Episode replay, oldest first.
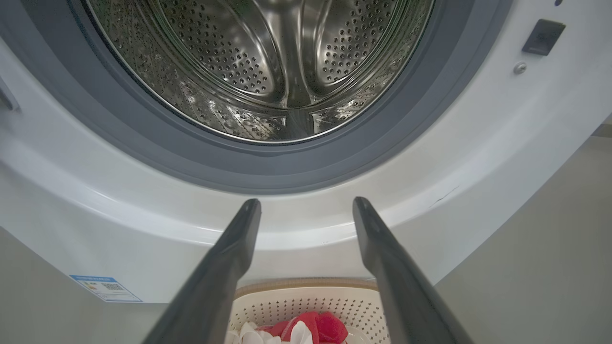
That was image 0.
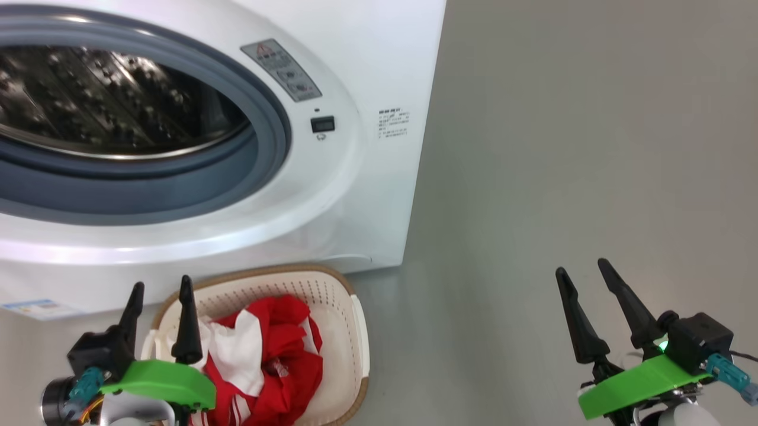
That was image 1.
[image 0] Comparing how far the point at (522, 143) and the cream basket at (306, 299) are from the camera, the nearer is the point at (522, 143).
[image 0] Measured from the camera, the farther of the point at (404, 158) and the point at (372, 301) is the point at (372, 301).
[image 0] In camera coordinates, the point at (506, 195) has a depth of 11.2 inches.
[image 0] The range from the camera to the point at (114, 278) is 13.7 inches.
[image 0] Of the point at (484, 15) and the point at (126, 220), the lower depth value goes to the point at (484, 15).
